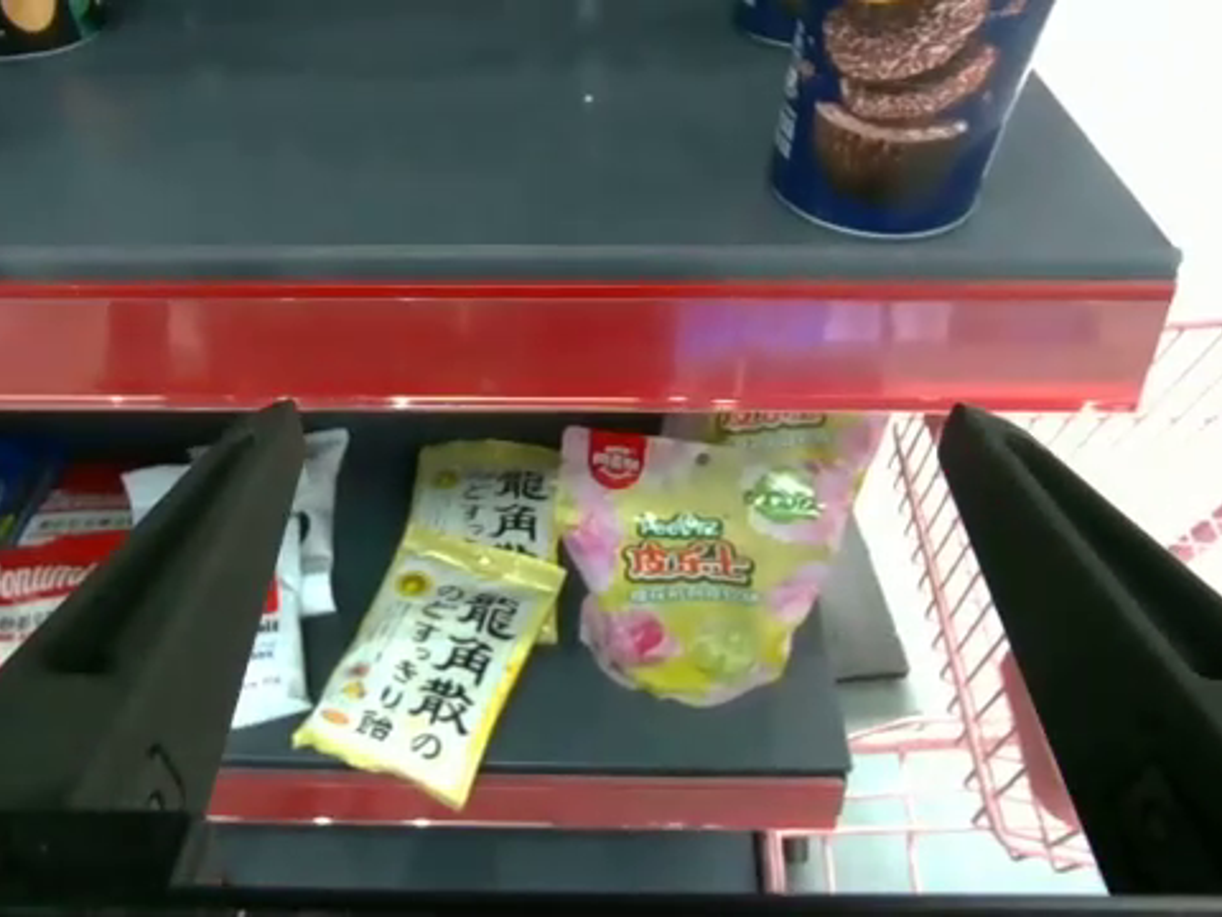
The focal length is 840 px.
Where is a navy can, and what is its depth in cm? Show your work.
Location: (902, 105)
Edges: (788, 83), (1003, 127)
Span in the image = sqrt((1003 - 788)^2 + (127 - 83)^2) = 219 px
Physical span: about 5.9 cm
Distance from the camera = focal length * physical span / span in the image = 840 * 5.9 / 219 = 22.6 cm
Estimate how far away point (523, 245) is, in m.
0.24
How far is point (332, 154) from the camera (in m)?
0.29
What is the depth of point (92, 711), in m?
0.07
